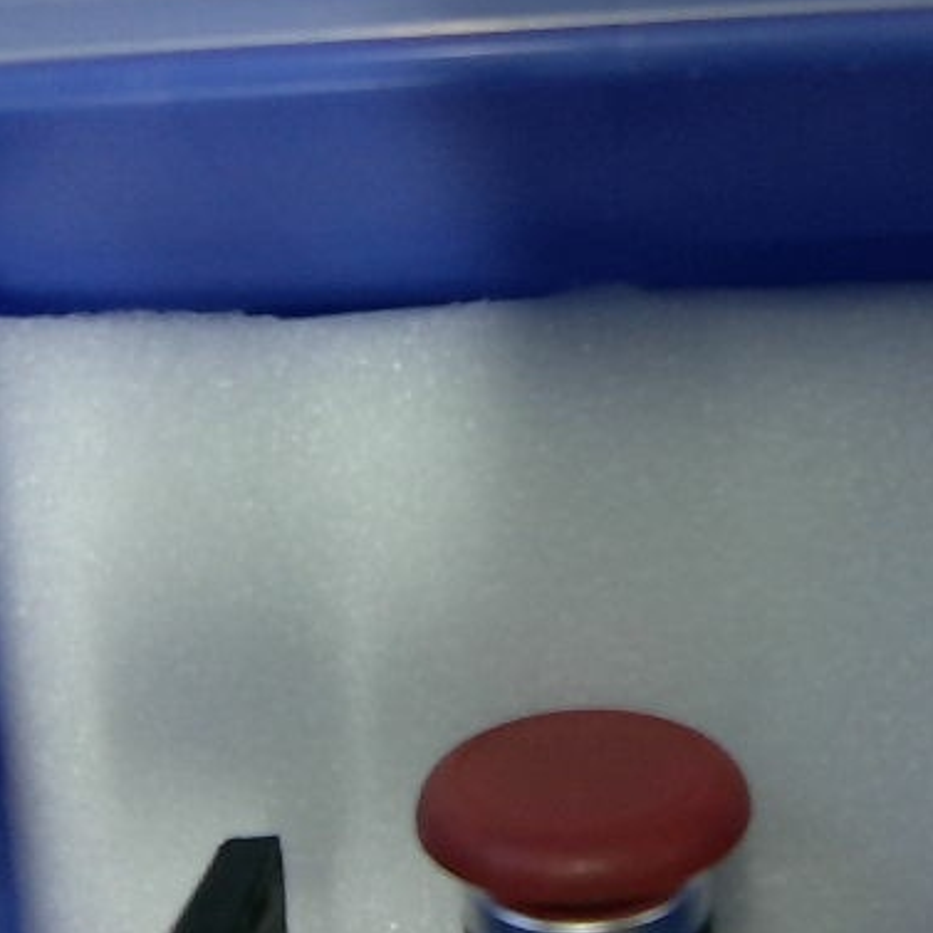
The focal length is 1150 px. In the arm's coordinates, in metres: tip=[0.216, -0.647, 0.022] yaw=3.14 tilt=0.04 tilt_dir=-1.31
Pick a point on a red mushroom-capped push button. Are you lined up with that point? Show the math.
Red mushroom-capped push button: at (563, 812)
Where the gripper would land: (645, 859)
Error right in the image ≈ -0.011 m
Error up in the image ≈ 0.021 m
Image right, in the arm's axes = (cos(yaw), sin(yaw)) = (cos(3.14), sin(3.14)) = (-1.000, 0.002)
Image up, in the arm's axes = (-sin(yaw), cos(yaw)) = (-0.002, -1.000)
Move = error right × image right + error up × image up = -0.011 × (-1.000, 0.002) + 0.021 × (-0.002, -1.000) = (0.011, -0.021) m
New position = tip + move = (0.216, -0.647) + (0.011, -0.021) = (0.227, -0.668) m
Distance to move = √(0.011² + (-0.021)²) = 0.024 m
Lined up (within 0.02 m)? 0.024 ≥ 0.02, so no
